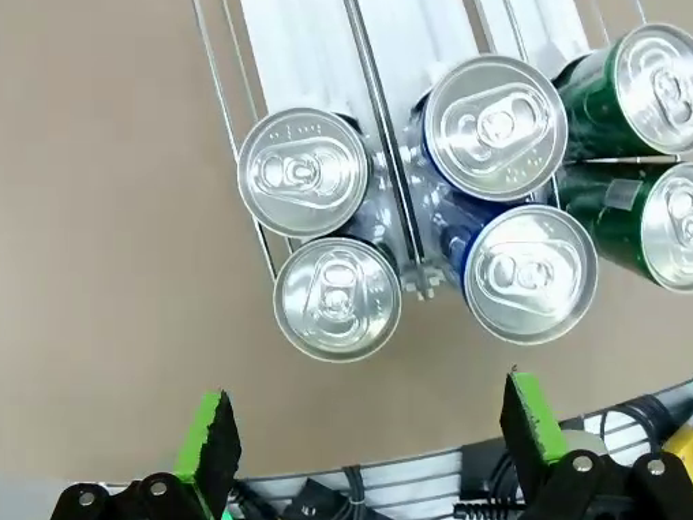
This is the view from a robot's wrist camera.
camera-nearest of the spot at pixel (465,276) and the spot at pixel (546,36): the spot at pixel (465,276)
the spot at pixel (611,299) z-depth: 308 mm
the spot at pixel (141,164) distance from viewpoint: 320 mm
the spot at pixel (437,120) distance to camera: 162 mm
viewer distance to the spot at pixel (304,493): 516 mm
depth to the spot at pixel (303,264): 195 mm
